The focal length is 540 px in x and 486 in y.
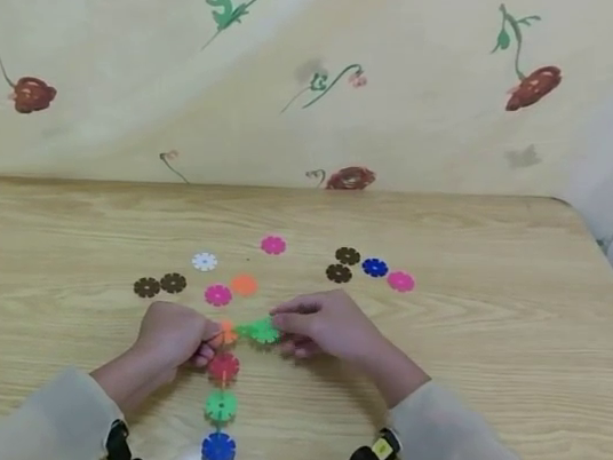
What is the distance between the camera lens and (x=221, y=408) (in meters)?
0.535

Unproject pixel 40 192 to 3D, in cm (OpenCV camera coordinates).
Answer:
(-38.5, -6.1, 73.6)

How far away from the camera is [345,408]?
0.584 metres

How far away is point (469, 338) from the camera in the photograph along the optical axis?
66.3 centimetres

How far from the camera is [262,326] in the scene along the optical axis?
59.9cm

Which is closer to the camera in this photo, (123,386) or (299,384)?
(123,386)

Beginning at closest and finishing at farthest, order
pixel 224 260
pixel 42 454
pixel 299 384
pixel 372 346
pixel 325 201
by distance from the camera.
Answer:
pixel 42 454 < pixel 372 346 < pixel 299 384 < pixel 224 260 < pixel 325 201

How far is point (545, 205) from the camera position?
0.859m

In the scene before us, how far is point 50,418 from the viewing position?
41.7 cm

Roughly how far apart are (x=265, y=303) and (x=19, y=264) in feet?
1.041

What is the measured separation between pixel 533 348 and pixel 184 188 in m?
0.494

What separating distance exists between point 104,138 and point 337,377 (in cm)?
44.9

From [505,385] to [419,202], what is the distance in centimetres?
30.8

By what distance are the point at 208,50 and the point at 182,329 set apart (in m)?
0.343

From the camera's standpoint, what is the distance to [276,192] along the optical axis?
80.7cm

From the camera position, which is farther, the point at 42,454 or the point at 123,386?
the point at 123,386

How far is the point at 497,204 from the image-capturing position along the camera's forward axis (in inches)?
33.33

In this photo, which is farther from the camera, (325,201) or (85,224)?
(325,201)

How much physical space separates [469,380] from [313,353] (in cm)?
17.0

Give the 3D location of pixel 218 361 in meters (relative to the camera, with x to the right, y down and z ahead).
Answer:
(-0.095, 0.158, 0.577)

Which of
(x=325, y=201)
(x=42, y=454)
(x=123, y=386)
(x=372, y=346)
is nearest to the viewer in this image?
(x=42, y=454)

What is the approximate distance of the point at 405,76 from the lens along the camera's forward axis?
67.4 cm

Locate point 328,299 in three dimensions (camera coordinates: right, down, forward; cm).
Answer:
(2.2, 8.2, 59.2)
